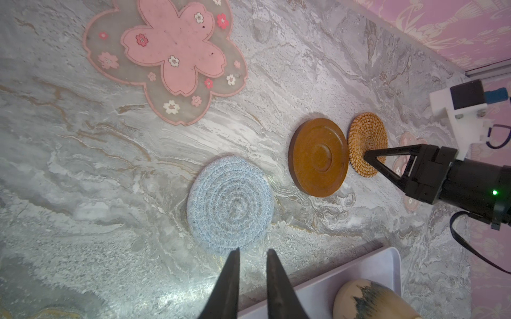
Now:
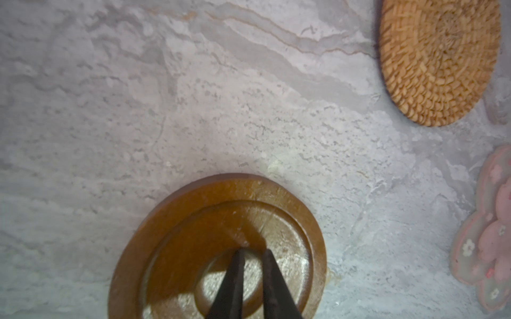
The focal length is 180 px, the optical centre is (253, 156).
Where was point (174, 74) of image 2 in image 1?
[317, 74]
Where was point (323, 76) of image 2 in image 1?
[352, 86]
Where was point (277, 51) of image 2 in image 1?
[341, 75]
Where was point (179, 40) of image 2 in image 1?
[319, 65]
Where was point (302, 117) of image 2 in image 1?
[346, 97]
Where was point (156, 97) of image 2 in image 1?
[312, 79]
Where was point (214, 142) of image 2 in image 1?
[323, 97]
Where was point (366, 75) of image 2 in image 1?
[363, 90]
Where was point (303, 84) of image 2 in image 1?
[346, 87]
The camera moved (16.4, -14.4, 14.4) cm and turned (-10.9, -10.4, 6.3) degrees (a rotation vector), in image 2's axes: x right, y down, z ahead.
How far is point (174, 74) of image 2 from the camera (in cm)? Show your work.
In image 1: (317, 74)
Lens distortion: small
Without the rotation = (317, 74) rotated by (10.9, 10.4, -6.3) degrees = (354, 7)
Shift in x = 354 − 174 = 180 px
Pixels from centre = 354 − 253 = 101 px
Depth = (focal length × move right − pixels from centre × move ahead) ÷ shift = (180 × 16.4 − 101 × 14.4) ÷ 180 = (2952 − 1454.4) ÷ 180 = 1497.6 ÷ 180 = 8.3 cm
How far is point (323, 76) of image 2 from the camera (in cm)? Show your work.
In image 1: (352, 86)
Lens distortion: small
Without the rotation = (352, 86) rotated by (10.9, 10.4, -6.3) degrees = (402, 13)
Shift in x = 402 − 323 = 79 px
Pixels from centre = 402 − 253 = 149 px
Depth = (focal length × move right − pixels from centre × move ahead) ÷ shift = (180 × 16.4 − 149 × 14.4) ÷ 79 = (2952 − 2145.6) ÷ 79 = 806.4 ÷ 79 = 10.2 cm
